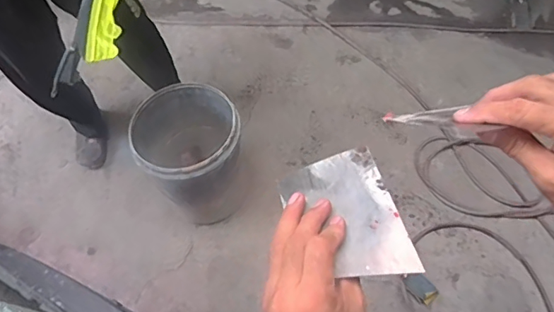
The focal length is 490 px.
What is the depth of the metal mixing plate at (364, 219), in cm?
43.8
